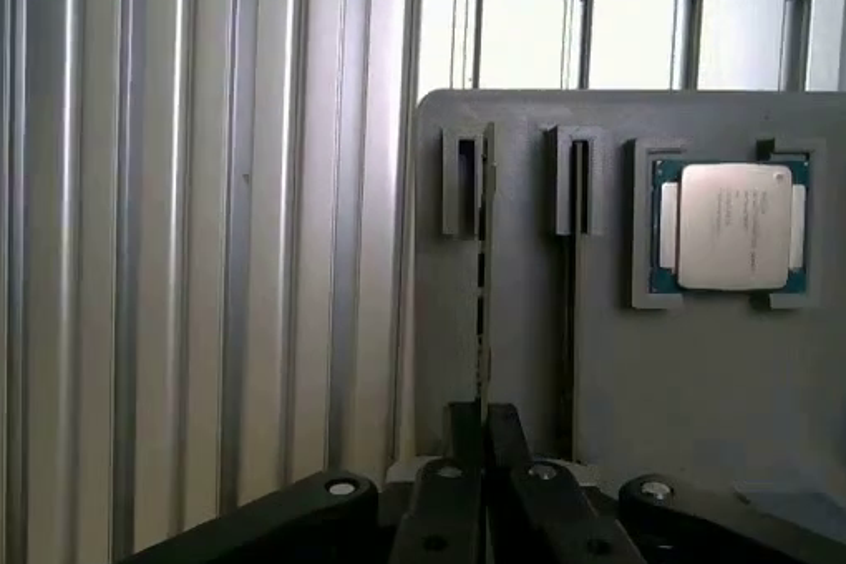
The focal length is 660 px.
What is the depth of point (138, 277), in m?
0.237
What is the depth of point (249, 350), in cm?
23.8
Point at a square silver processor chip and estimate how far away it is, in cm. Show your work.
Location: (735, 206)
Opposite edges: (733, 290), (736, 162)
Size in pixels = sqrt((736 - 733)^2 + (290 - 162)^2) = 128 px
Physical size ≈ 4.2 cm
Depth = focal length * physical size / size in pixels = 660 * 4.2 / 128 = 21.7 cm
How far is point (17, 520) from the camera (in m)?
0.241
